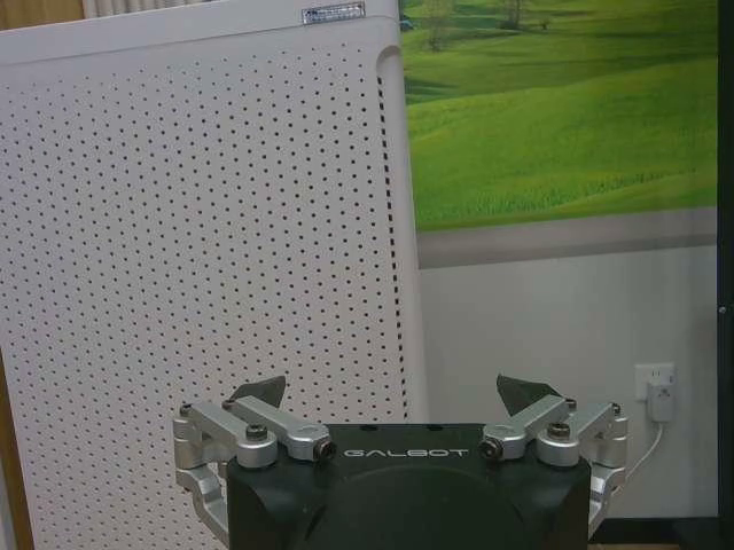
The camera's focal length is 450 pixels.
**Question:** Checking: how far is the surface at (125, 20) from my camera right now (metres)? Answer in a sentence.
**Answer:** I'd say 0.514 meters.

**Question:** how far away is the surface at (313, 18) from the camera in this shot
Report lengths in metres. Tell me briefly.
**Answer:** Around 0.497 meters.

**Question:** How far into the scene is the surface at (514, 162), counting from the camera (metres)? Tell me briefly.
**Answer:** Looks like 0.975 meters.

